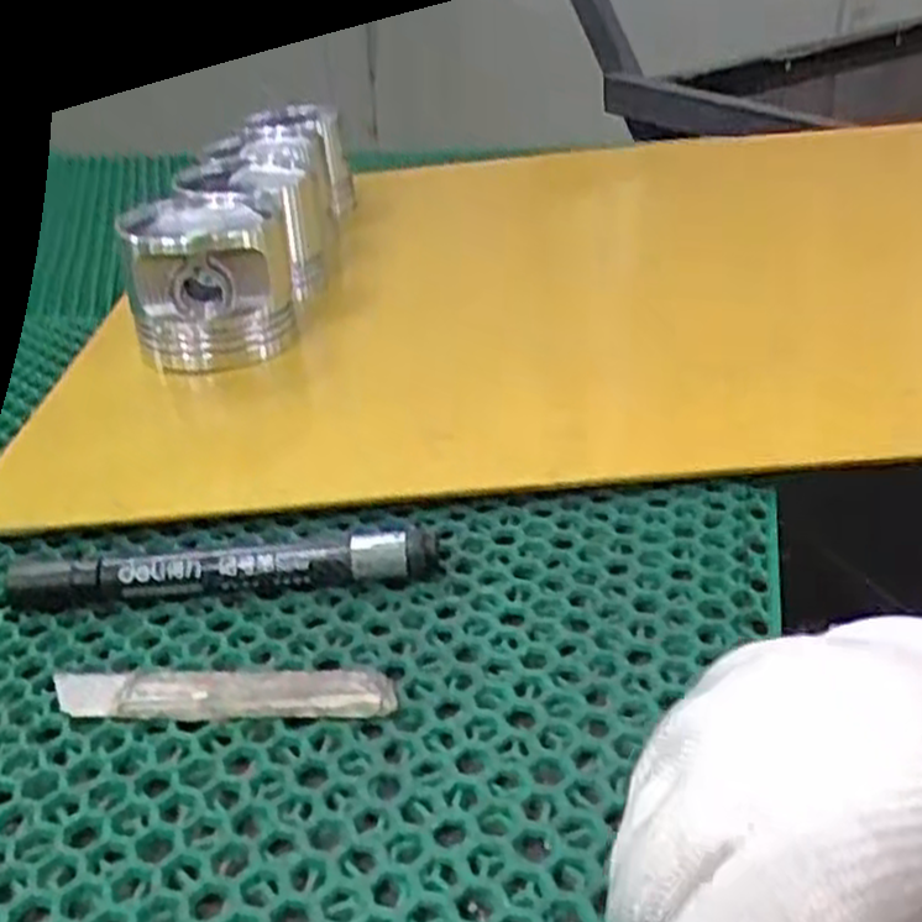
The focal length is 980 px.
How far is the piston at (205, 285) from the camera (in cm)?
49.8
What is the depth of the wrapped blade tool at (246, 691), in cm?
29.3
